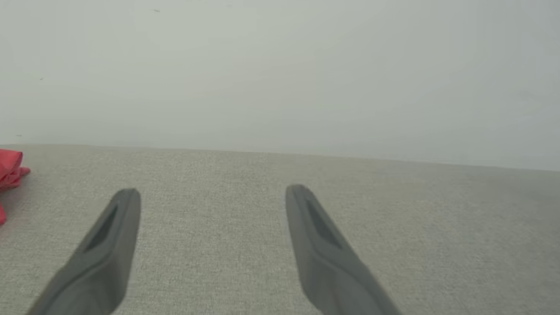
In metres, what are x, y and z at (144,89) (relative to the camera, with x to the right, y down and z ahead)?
(-0.235, -0.119, 0.620)

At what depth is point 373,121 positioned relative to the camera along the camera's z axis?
69.6cm

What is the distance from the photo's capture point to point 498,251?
345 mm

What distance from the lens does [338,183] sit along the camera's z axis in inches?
16.96

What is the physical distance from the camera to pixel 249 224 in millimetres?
334

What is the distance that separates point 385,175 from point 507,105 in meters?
0.394

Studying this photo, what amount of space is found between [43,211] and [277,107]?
431 mm

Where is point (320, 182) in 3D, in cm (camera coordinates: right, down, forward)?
(4.5, 2.8, 43.0)

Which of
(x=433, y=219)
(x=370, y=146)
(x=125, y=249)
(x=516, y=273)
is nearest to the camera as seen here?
(x=125, y=249)

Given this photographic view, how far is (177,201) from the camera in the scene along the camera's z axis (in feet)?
1.159

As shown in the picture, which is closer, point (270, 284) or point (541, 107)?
point (270, 284)

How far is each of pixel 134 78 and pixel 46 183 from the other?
0.298 m

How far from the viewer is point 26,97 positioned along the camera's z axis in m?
0.601

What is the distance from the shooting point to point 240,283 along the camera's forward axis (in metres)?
0.268

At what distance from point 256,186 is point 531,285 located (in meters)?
0.253

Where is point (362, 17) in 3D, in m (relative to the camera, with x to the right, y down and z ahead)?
(0.130, -0.225, 0.618)

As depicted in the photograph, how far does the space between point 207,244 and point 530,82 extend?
26.50 inches

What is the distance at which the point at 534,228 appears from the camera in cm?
38.7

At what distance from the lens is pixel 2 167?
28.9 centimetres

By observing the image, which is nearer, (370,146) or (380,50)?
(380,50)

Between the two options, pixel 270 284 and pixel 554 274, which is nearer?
pixel 270 284

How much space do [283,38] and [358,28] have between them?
0.121m

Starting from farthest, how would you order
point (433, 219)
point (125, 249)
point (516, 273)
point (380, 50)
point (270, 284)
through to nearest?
point (380, 50) > point (433, 219) > point (516, 273) > point (270, 284) > point (125, 249)
